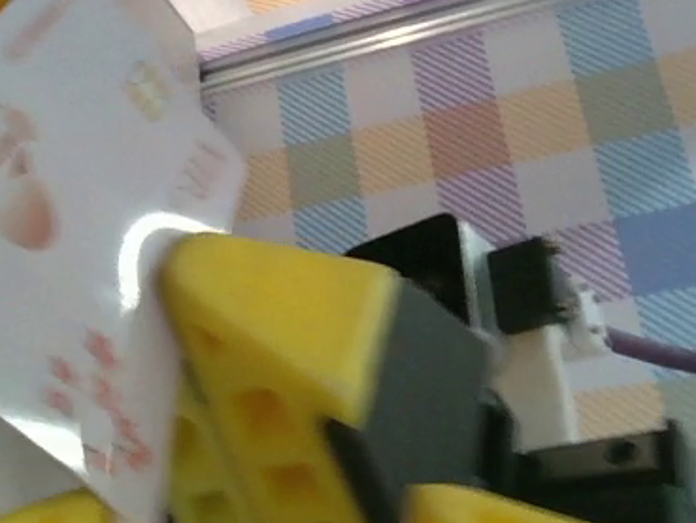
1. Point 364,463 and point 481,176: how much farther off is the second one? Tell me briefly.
Depth-wise, point 481,176 exceeds point 364,463 by 77.2 cm.
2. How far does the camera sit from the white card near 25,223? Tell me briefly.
Along the camera's viewing axis, the white card near 25,223 is 9.5 cm out.
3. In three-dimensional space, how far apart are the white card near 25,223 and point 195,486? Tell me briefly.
Measured in 3D, the distance from the white card near 25,223 to point 195,486 is 5.4 cm.
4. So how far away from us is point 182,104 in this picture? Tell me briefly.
The z-distance from the camera to point 182,104 is 13.3 cm.
